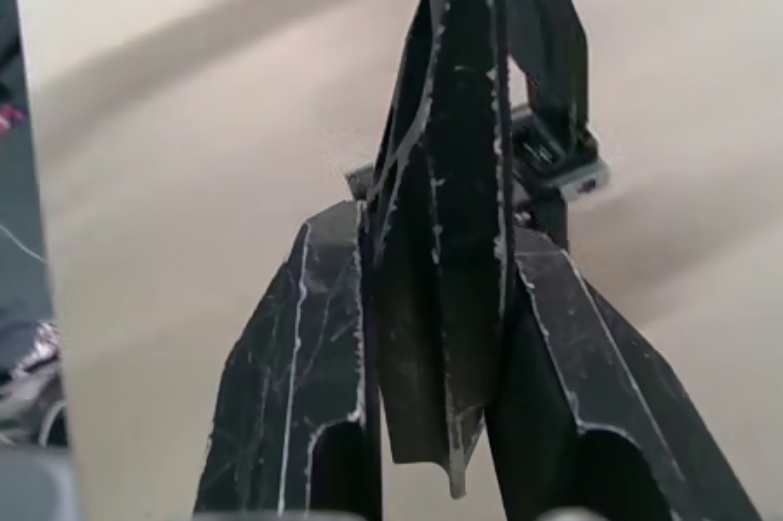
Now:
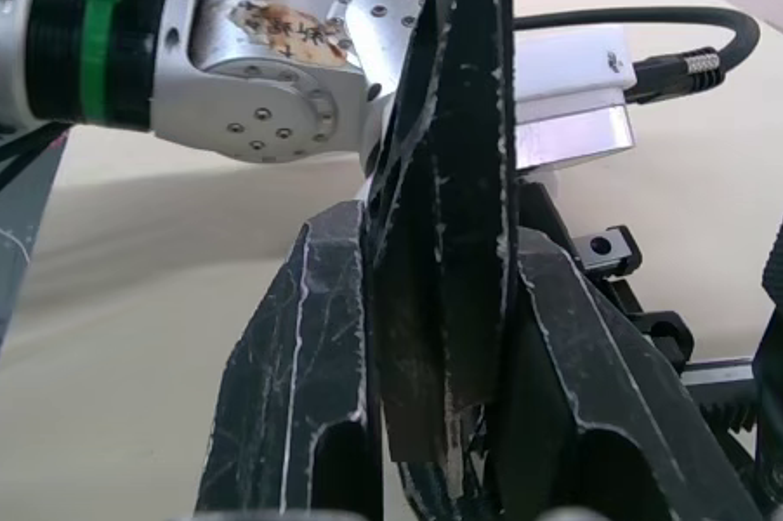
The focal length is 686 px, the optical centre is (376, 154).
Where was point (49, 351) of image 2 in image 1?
[84, 265]
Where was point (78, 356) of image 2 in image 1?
[107, 261]
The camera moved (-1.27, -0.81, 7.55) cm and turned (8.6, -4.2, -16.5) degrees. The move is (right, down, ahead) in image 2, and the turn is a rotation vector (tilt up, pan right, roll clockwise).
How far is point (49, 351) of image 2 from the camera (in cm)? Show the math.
Match in image 1: (84, 265)
Lens distortion: small
Without the rotation = (84, 265) rotated by (-8.6, 4.2, 16.5) degrees = (101, 286)
Parallax in y = 286 - 351 = -65 px
Pixels from centre = 286 - 154 = 132 px
Depth = (focal length * move down - pixels from centre * move ahead) / parallax = (686 * (-0.81) - 132 * 7.55) / (-65) = (-555.66 - 996.6) / (-65) = -1552.26 / (-65) = 23.9 cm
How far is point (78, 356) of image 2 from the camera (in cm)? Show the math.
Match in image 1: (107, 261)
Lens distortion: small
Without the rotation = (107, 261) rotated by (-8.6, 4.2, 16.5) degrees = (123, 289)
Parallax in y = 289 - 356 = -67 px
Pixels from centre = 289 - 154 = 135 px
Depth = (focal length * move down - pixels from centre * move ahead) / parallax = (686 * (-0.81) - 135 * 7.55) / (-67) = (-555.66 - 1019.25) / (-67) = -1574.91 / (-67) = 23.5 cm
